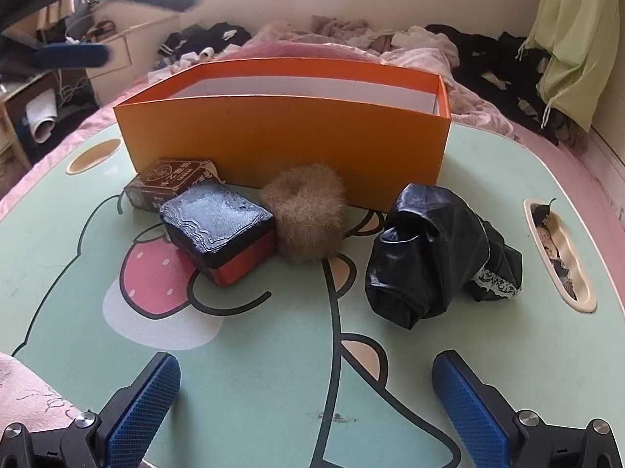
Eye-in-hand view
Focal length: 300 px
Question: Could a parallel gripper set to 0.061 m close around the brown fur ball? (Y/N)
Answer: Y

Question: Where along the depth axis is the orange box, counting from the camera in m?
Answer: 0.156 m

